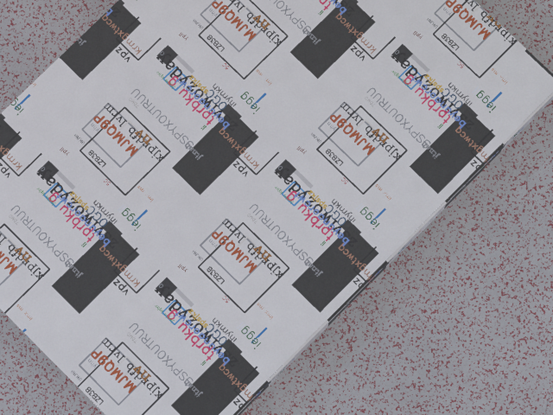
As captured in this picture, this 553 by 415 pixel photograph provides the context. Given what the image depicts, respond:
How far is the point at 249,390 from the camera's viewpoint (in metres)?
0.818

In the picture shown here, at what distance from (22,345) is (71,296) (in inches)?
1.25

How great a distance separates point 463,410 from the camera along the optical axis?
832mm

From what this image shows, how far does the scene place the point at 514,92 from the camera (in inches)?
33.10

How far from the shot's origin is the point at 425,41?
84.5cm

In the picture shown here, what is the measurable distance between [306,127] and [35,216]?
0.116m

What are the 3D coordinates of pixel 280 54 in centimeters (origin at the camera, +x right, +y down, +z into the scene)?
(0.2, -6.3, 84.4)

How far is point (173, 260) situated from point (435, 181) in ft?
0.365

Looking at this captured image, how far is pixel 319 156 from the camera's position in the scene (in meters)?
0.836

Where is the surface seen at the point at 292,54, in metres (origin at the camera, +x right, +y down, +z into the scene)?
(0.007, -0.063, 0.844)

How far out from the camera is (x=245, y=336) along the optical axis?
82.2 cm

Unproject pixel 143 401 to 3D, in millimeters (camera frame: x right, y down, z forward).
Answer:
(-53, 77, 817)

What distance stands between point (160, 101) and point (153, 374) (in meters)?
0.112

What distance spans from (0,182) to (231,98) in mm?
100

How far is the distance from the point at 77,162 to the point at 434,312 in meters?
0.158

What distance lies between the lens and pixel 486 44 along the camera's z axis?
0.845m

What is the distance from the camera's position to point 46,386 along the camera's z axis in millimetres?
834

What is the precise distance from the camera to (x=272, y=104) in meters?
0.840
